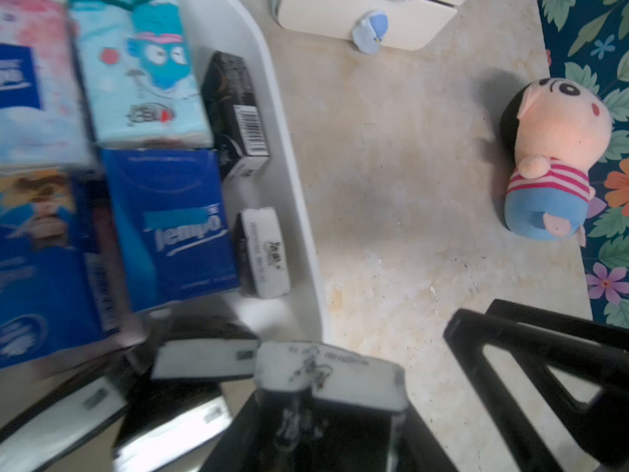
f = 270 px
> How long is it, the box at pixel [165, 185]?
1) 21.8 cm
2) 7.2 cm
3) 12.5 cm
2)
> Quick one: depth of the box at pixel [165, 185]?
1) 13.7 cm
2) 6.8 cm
1)
